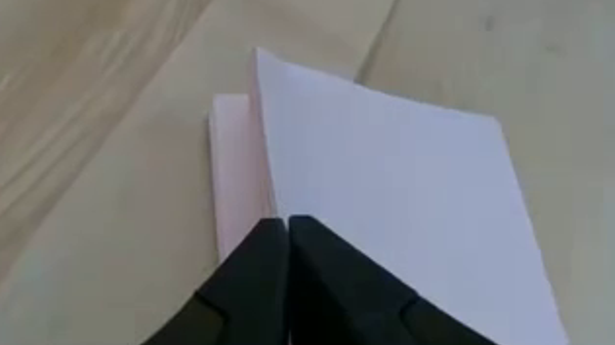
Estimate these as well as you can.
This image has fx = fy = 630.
what is distance of the surface at x=100, y=254 to the camera
Maybe 12.6 cm.

Which one is farther, camera-wise: the top sheets at x=387, y=203 or the surface at x=18, y=328?
Looks like the top sheets at x=387, y=203.

what's the real distance the surface at x=176, y=320 to the surface at x=389, y=205
Around 9.2 cm.

Which is closer: the surface at x=176, y=320, the surface at x=122, y=326?
Should be the surface at x=176, y=320.

Along the viewing direction, how far away is the surface at x=580, y=129?
Roughly 18.8 cm from the viewpoint.

If I'm looking through this camera, how far away is the surface at x=71, y=59?
It's about 14.4 cm away.

Camera distance of the surface at x=389, y=205?
I'd estimate 15.5 cm.

How long would a straight line from the surface at x=100, y=254 to the top sheets at x=387, y=203 be?
I get 6.8 cm.

